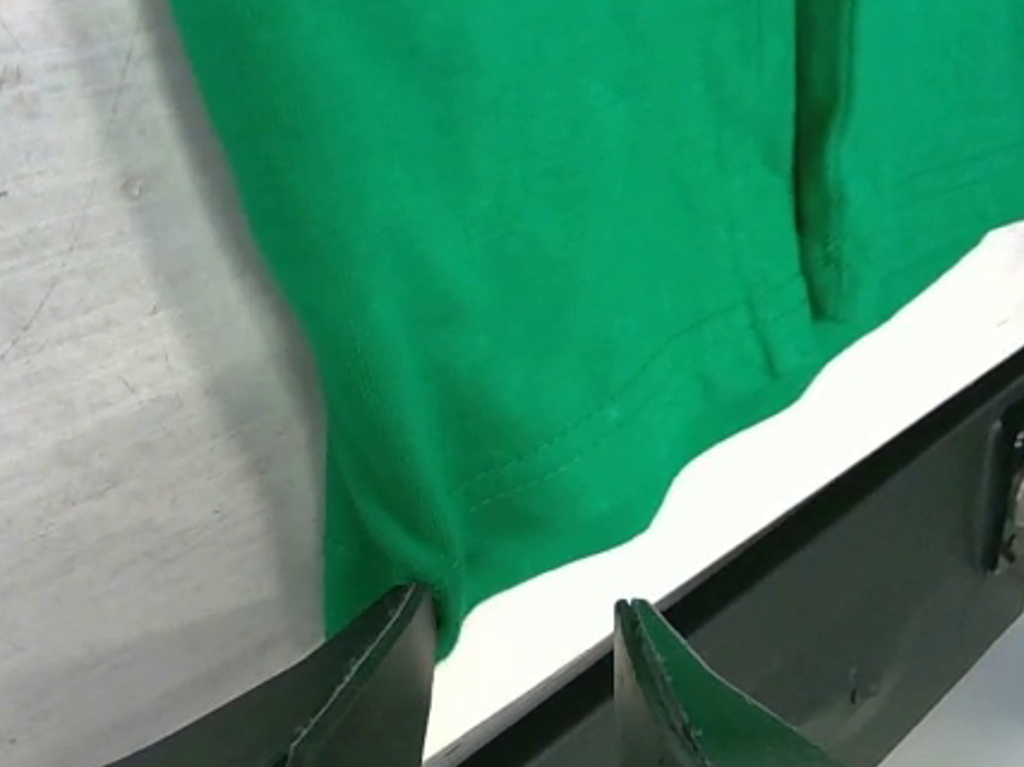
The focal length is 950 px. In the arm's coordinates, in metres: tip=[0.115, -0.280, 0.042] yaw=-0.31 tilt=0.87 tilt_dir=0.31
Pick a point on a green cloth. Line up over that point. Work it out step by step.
Green cloth: at (533, 154)
Where the gripper would land: (458, 580)
Gap right in the image ≈ 0.018 m
Gap up in the image ≈ 0.067 m
Image right, in the arm's axes = (cos(yaw), sin(yaw)) = (cos(-0.31), sin(-0.31)) = (0.952, -0.305)
Image up, in the arm's axes = (-sin(yaw), cos(yaw)) = (0.305, 0.952)
Move = gap right × image right + gap up × image up = 0.018 × (0.952, -0.305) + 0.067 × (0.305, 0.952) = (0.038, 0.058) m
New position = tip + move = (0.115, -0.280) + (0.038, 0.058) = (0.153, -0.222) m
Distance to move = √(0.038² + 0.058²) = 0.069 m
Lined up before the move (within 0.02 m)? 0.069 ≥ 0.02, so no
